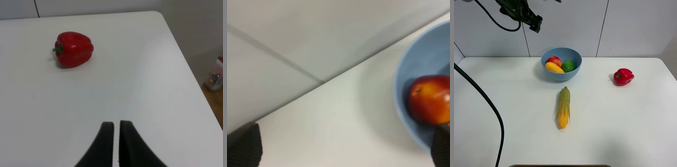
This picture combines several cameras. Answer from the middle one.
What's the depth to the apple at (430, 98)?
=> About 0.244 metres
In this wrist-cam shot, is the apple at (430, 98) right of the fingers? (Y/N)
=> Y
